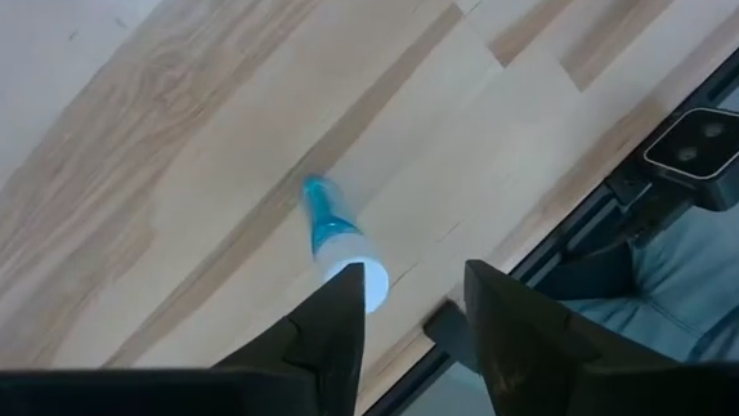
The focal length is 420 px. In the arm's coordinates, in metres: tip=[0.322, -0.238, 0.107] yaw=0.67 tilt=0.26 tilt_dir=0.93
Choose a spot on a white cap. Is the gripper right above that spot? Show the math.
White cap: pixel (346, 249)
Spot straight below the gripper: (345, 174)
Error right in the picture ≈ -0.013 m
Error up in the picture ≈ -0.007 m
Picture right, in the arm's axes = (cos(yaw), sin(yaw)) = (cos(0.67), sin(0.67)) = (0.784, 0.621)
Picture up, in the arm's axes = (-sin(yaw), cos(yaw)) = (-0.621, 0.784)
Move = error right · picture right + error up · picture up = -0.013 · (0.784, 0.621) + (-0.007) · (-0.621, 0.784) = (-0.006, -0.014) m
Goal = tip + move = (0.322, -0.238) + (-0.006, -0.014) = (0.316, -0.252) m
Distance to move = √((-0.006)² + (-0.014)²) = 0.015 m
Lined up (within 0.02 m)? 0.015 < 0.02, so yes
